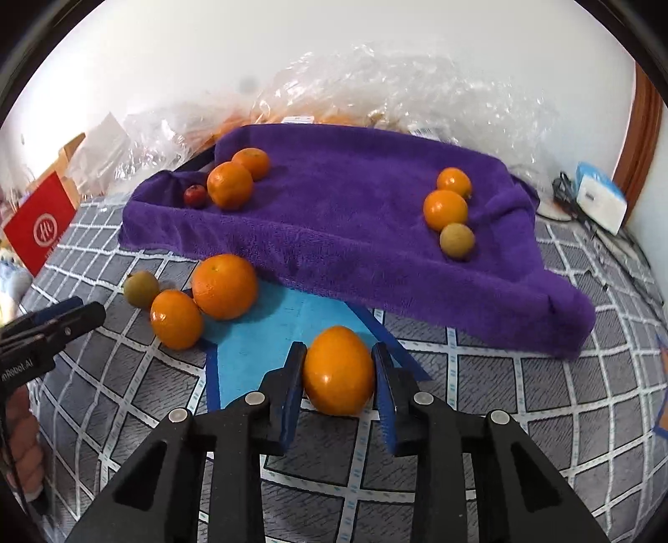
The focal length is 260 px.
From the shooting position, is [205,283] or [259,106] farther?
[259,106]

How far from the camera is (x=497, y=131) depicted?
0.878ft

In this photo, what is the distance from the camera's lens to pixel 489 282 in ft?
0.357

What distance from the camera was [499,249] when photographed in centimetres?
16.0

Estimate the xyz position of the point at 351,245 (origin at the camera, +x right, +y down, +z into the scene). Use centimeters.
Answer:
(0.6, -1.9, 12.4)

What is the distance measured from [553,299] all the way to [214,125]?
43.5 cm

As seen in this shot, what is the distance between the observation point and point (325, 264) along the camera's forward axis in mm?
134

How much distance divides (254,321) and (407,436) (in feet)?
0.344

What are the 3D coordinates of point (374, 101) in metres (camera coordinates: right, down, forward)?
(0.052, -0.266, 0.303)

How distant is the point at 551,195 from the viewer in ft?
0.796

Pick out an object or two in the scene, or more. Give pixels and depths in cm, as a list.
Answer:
- orange (338, 372): 9.4 cm
- purple towel (355, 217): 19.0 cm
- table (480, 376): 11.5 cm

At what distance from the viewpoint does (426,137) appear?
261 mm

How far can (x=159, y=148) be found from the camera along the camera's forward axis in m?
0.268

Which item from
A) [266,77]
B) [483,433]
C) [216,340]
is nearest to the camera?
[483,433]

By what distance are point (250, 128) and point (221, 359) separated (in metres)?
0.309

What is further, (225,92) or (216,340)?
(225,92)

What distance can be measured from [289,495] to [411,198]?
22.4 cm

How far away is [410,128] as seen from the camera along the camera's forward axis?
0.265 metres
